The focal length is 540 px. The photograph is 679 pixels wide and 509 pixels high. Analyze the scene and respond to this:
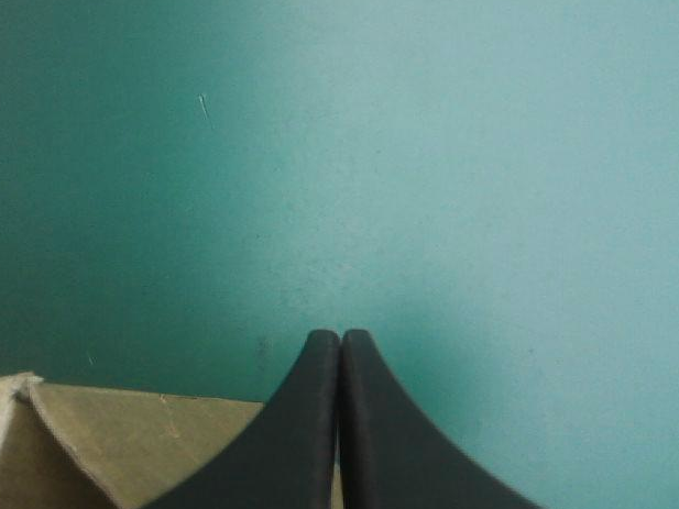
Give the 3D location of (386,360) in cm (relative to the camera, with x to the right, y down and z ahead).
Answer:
(2.4, 5.3, 27.7)

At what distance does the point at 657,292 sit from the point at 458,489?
241 mm

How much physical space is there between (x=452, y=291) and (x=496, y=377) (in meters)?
0.045

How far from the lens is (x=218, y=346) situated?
290mm

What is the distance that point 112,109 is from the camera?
31.6 cm

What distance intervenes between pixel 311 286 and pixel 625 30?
0.211 meters

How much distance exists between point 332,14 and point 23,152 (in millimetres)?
199

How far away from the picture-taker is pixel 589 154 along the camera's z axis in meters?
0.276

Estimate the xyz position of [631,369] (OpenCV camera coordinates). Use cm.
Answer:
(13.6, 5.4, 26.1)

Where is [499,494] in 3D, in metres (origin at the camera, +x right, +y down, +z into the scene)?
(0.018, 0.028, 0.065)

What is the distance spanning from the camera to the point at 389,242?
284 mm

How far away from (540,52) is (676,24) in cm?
6.8

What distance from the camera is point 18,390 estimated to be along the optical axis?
4.52 inches

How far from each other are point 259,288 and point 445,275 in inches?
3.85

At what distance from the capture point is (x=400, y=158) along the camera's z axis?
0.947 feet

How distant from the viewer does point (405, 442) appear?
0.078 m

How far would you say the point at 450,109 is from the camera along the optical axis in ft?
0.946

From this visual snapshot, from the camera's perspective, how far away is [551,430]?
0.263 metres
